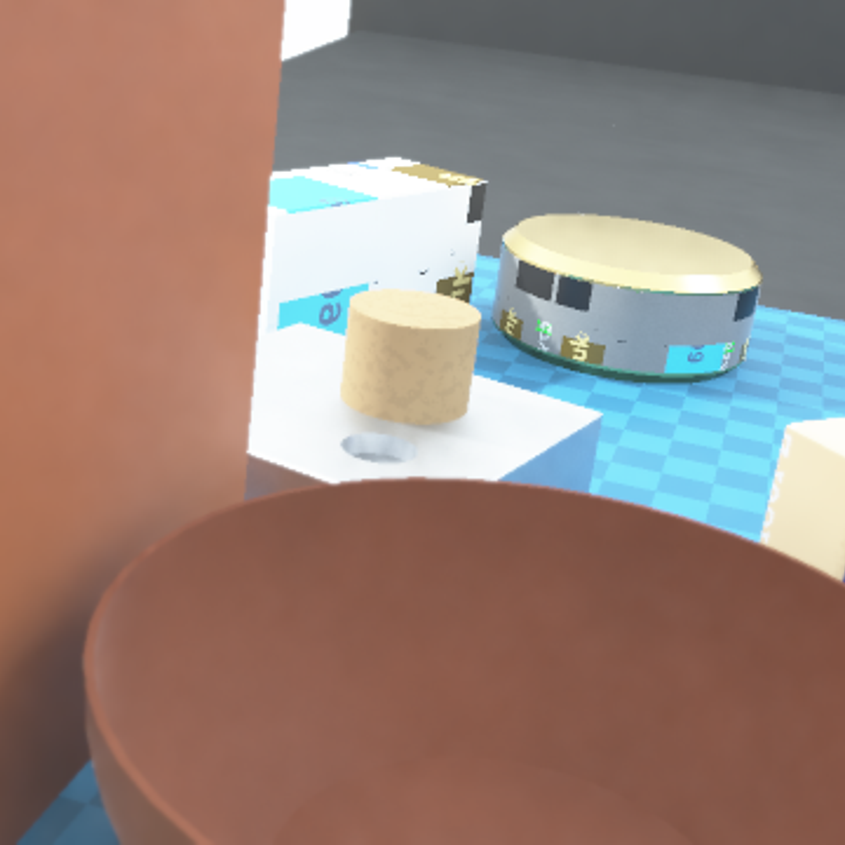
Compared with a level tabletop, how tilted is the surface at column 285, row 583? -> around 70 deg
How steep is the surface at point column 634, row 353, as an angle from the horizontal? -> around 90 deg
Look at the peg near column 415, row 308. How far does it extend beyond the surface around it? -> around 2 centimetres
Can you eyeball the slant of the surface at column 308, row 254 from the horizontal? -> around 90 deg
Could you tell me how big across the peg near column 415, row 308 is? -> around 3 centimetres
